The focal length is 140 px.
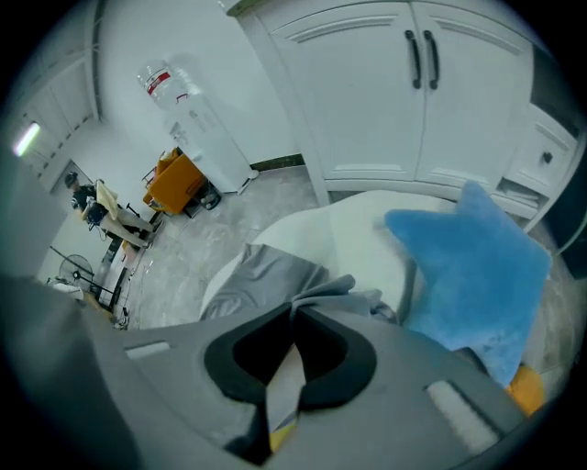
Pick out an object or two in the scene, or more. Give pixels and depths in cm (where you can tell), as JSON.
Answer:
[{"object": "white cabinet", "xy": [404, 82]}, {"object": "blue star cushion", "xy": [469, 265]}, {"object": "water bottle", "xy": [165, 83]}, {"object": "dispenser", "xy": [215, 141], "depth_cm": 86.7}]

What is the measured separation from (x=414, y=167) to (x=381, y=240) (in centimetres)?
21.6

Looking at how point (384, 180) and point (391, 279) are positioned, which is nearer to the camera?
point (391, 279)

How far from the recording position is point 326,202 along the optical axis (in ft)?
1.736

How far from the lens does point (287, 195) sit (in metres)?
0.853

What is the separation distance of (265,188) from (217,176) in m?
0.456

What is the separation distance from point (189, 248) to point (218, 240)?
386 mm

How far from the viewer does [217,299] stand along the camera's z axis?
0.303 metres

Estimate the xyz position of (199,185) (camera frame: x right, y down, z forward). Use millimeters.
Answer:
(-939, -489, 1192)

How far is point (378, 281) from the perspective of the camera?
0.796ft

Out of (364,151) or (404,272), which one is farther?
(364,151)

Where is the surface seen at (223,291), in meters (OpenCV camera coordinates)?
(-0.177, 0.143, 0.315)

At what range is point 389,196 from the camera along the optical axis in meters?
0.328

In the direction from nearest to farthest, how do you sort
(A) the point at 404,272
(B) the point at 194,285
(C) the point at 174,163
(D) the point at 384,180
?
(A) the point at 404,272 → (D) the point at 384,180 → (B) the point at 194,285 → (C) the point at 174,163

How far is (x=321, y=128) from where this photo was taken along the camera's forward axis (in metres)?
0.294

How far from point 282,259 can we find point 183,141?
3.932 feet

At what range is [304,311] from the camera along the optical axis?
0.294ft

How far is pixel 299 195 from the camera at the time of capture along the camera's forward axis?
2.664ft
